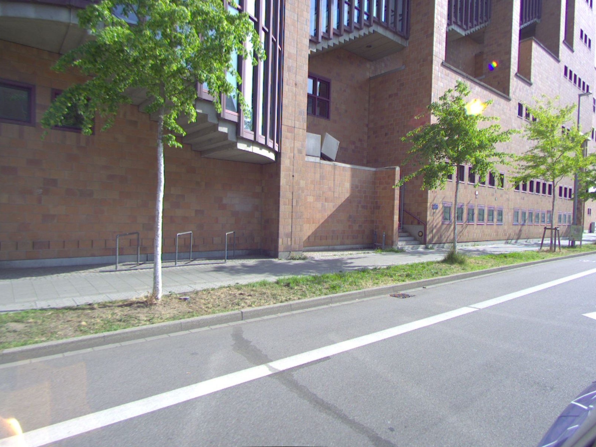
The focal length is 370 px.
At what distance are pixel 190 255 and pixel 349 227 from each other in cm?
687

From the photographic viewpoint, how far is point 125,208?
31.0ft

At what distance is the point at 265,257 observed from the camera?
11218mm

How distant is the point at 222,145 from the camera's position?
31.9 feet

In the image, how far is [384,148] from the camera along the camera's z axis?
733 inches

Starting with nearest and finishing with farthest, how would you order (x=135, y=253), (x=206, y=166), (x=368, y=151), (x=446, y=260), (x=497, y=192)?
1. (x=135, y=253)
2. (x=206, y=166)
3. (x=446, y=260)
4. (x=368, y=151)
5. (x=497, y=192)

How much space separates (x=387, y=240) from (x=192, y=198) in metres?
8.43

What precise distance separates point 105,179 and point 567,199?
3264 cm

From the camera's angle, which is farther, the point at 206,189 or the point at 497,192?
the point at 497,192

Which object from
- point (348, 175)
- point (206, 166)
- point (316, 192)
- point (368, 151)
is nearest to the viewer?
point (206, 166)

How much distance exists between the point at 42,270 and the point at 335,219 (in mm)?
9627

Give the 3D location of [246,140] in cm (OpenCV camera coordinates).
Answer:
(-132, -204, 942)

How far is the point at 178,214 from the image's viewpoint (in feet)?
34.0

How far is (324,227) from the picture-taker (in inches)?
554

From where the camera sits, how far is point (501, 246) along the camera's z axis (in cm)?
1899

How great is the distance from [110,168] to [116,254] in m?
2.20

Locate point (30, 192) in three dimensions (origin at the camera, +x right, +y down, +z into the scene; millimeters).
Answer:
(-6015, -662, 8103)

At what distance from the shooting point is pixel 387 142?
1851 centimetres

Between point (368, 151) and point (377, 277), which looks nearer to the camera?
point (377, 277)

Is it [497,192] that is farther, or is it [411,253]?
[497,192]

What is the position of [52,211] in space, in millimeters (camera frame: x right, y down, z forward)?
(-5699, -283, 8395)

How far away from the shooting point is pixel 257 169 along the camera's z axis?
39.4 ft

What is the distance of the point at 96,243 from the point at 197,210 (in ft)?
9.15
